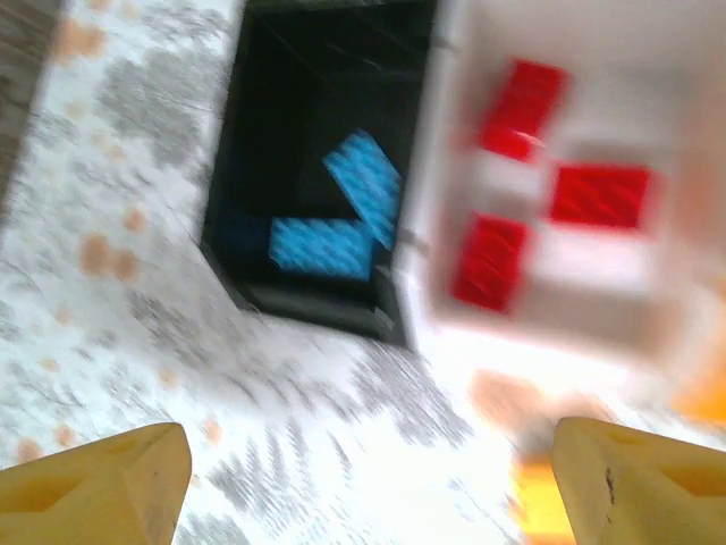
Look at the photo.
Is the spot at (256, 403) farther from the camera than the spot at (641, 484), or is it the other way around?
the spot at (256, 403)
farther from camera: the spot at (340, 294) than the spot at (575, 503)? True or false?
true
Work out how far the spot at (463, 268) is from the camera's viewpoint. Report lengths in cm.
about 23.9cm
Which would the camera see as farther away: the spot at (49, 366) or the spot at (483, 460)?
the spot at (49, 366)
